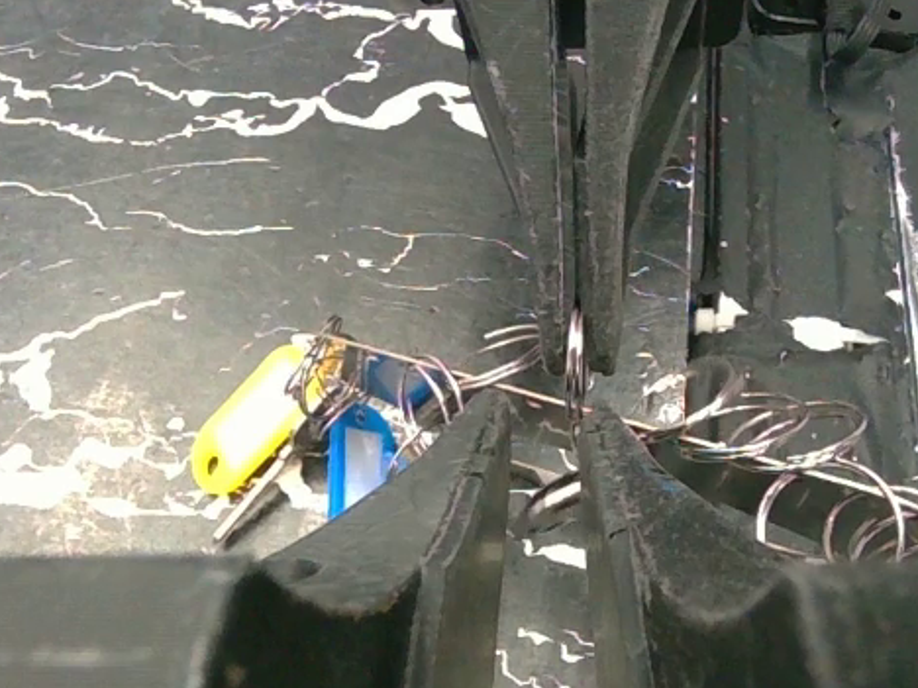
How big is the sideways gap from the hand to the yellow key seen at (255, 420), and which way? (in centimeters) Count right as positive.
-8.0

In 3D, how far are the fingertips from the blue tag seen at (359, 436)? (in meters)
0.093

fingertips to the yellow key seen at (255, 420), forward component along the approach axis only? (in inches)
1.7

